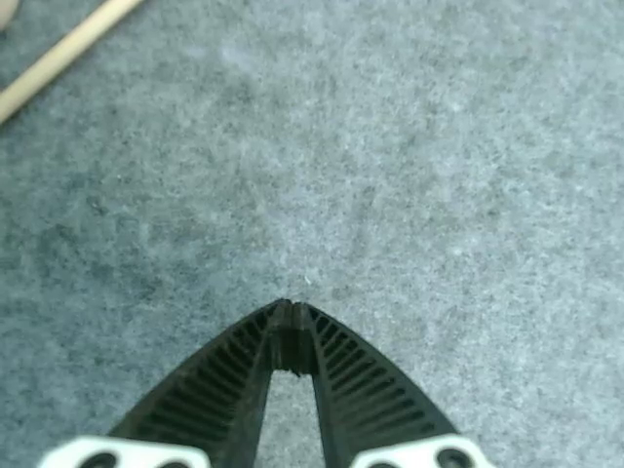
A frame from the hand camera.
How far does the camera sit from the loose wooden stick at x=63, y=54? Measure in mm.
131 millimetres.
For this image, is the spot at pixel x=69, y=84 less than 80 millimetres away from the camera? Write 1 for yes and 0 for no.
0
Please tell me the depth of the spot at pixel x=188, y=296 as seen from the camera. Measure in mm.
132 millimetres.
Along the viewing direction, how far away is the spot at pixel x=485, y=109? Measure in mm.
149 millimetres.
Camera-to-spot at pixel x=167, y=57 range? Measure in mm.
137 millimetres.
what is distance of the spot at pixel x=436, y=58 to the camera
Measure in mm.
149 millimetres.
